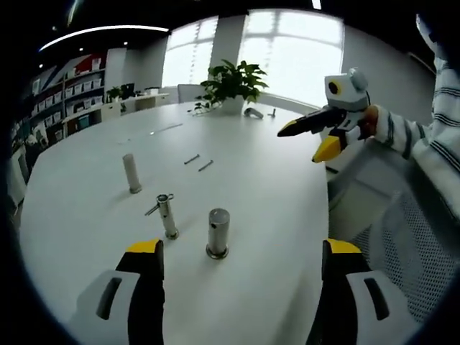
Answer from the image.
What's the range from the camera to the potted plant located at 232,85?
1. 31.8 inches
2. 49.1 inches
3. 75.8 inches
1
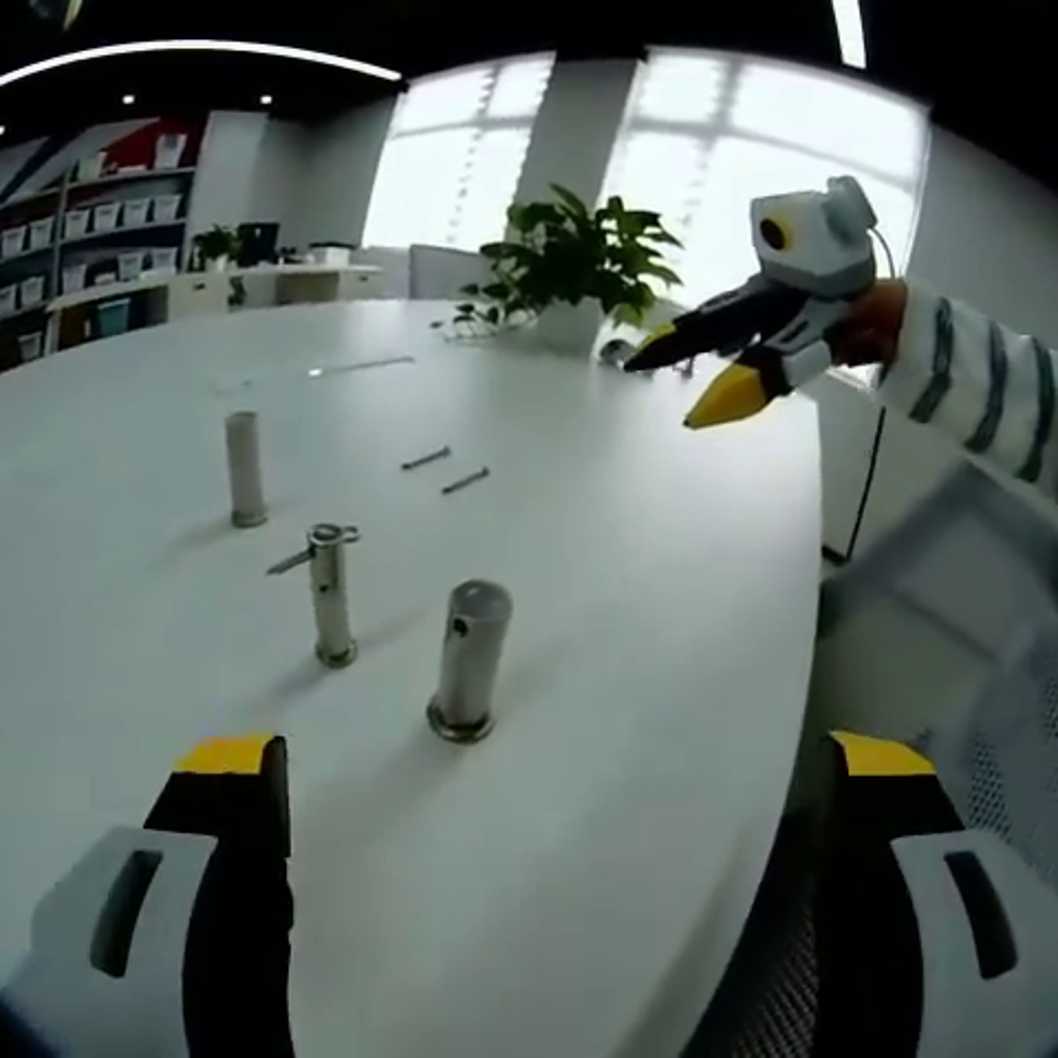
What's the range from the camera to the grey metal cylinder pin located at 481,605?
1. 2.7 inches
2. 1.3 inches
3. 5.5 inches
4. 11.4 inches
3
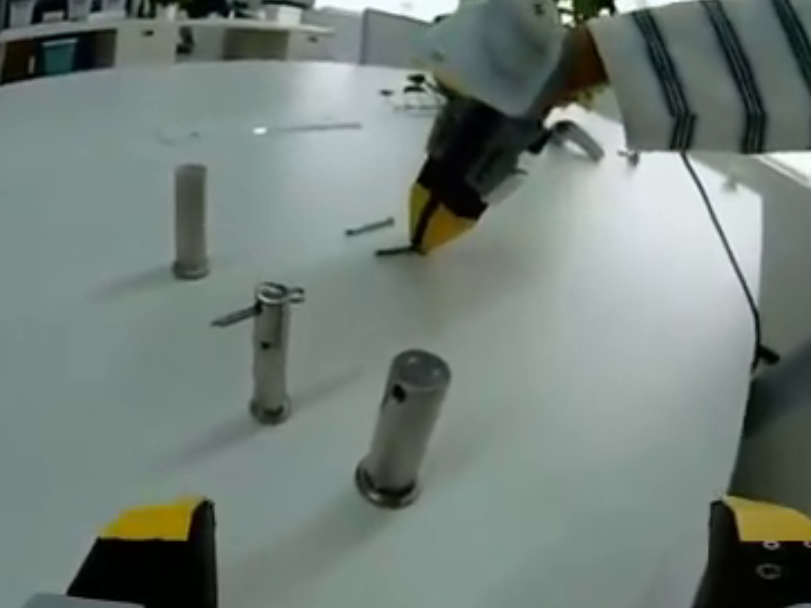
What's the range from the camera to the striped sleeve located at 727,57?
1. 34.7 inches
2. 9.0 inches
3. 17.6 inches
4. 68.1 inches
2
